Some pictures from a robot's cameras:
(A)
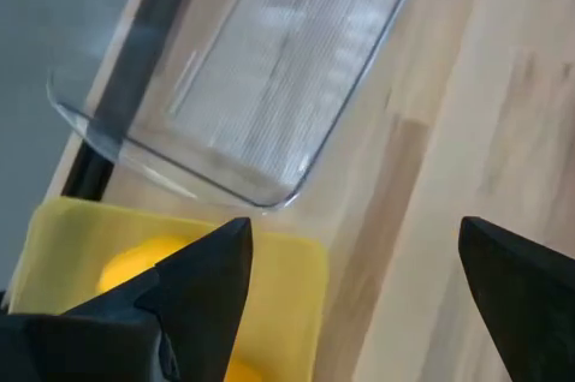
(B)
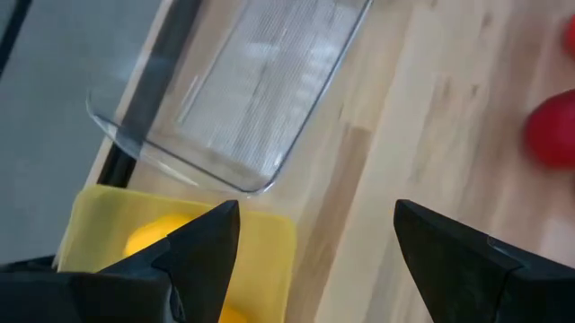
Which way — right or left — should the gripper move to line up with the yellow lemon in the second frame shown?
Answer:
Left
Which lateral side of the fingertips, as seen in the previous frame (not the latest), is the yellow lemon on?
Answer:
Left
